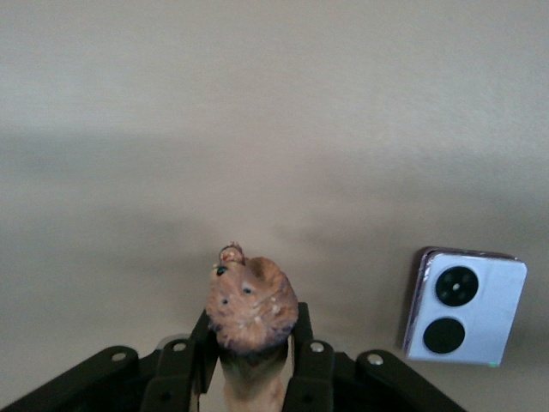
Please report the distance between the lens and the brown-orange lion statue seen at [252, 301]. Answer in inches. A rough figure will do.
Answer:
5 in
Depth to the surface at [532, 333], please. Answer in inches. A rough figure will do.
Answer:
10 in
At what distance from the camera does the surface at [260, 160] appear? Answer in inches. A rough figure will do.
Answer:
9 in
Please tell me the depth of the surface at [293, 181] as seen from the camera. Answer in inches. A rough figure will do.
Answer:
9 in
